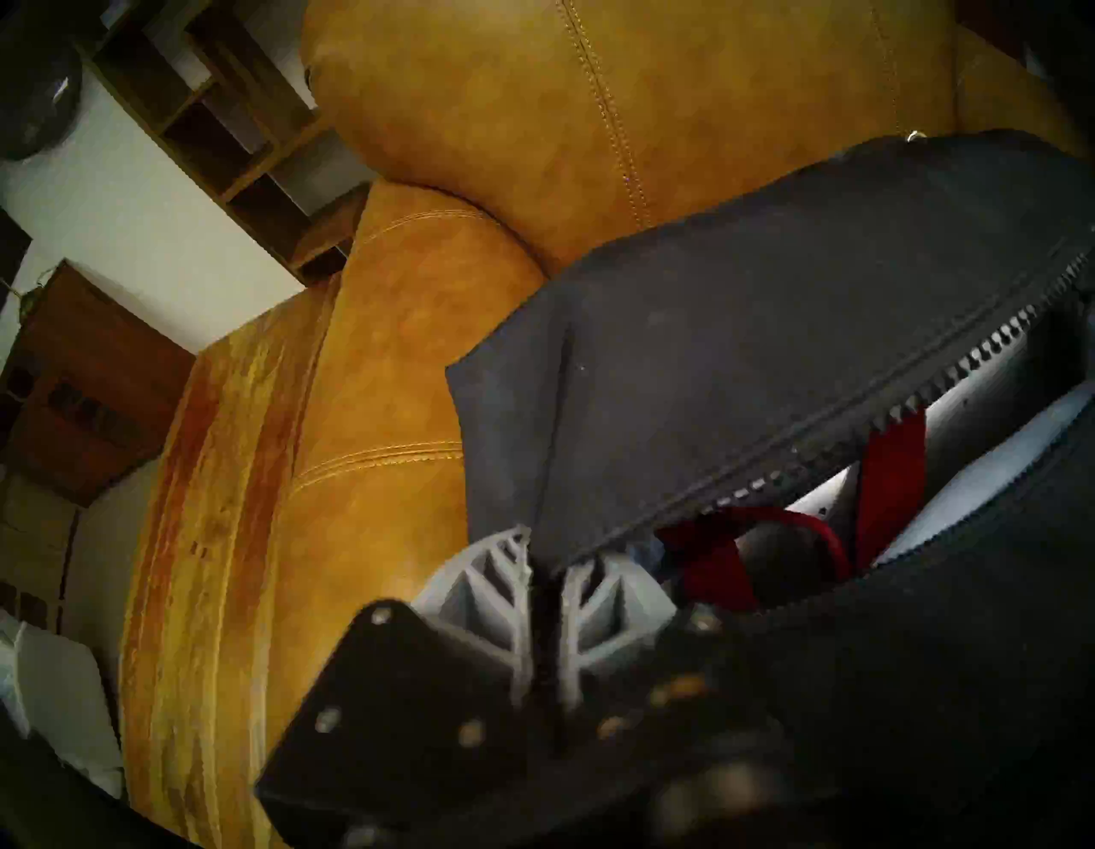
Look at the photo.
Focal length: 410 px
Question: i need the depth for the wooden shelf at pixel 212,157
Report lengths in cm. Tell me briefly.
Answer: Roughly 101.8 cm from the viewpoint.

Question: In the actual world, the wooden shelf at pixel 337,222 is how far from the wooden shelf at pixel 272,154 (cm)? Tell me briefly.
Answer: Roughly 33.2 cm.

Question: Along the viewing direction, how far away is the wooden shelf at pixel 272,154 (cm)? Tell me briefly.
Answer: That's 98.4 cm.

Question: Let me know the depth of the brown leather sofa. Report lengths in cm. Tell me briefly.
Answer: 36.7 cm or so.

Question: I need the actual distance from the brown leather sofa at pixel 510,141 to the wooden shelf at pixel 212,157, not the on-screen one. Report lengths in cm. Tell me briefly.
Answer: Roughly 127.8 cm in a straight line.

